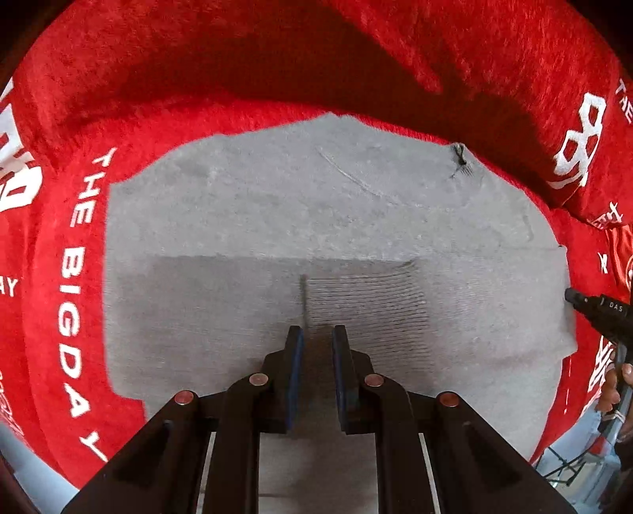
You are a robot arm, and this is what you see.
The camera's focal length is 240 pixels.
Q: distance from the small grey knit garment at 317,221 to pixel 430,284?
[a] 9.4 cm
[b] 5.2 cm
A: [a]
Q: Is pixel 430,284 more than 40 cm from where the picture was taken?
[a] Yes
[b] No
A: [b]
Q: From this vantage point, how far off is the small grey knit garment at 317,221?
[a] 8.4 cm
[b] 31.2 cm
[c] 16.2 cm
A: [c]
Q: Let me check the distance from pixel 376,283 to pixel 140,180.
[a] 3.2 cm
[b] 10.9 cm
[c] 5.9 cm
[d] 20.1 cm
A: [d]
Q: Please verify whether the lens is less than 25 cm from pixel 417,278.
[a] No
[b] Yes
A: [b]
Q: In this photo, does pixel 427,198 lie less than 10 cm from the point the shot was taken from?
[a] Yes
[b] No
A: [b]
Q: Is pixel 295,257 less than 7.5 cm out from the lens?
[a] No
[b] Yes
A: [a]
